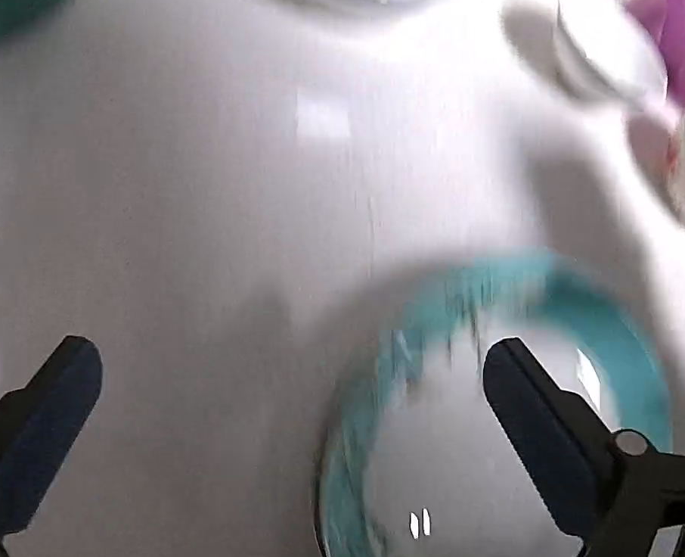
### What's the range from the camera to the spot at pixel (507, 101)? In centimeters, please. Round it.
38 cm.

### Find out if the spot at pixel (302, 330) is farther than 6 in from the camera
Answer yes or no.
Yes.

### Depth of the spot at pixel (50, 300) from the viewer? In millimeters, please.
226 mm.

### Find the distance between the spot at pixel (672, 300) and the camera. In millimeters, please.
367 mm.

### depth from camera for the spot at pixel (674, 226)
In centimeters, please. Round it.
40 cm.

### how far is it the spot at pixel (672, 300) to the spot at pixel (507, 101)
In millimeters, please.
253 mm.

